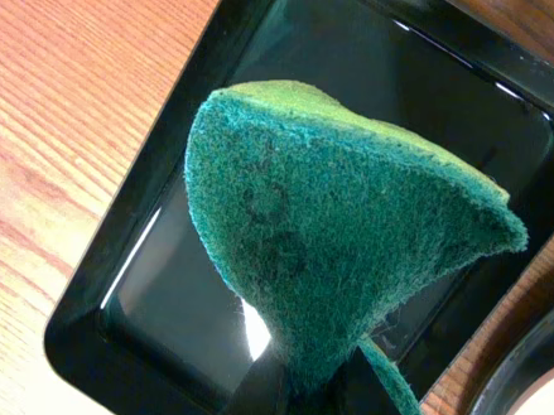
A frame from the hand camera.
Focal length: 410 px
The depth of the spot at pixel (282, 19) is 8.8 inches.
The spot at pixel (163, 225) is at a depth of 10.0 inches.
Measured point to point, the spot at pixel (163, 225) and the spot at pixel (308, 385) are 7.7 inches apart.
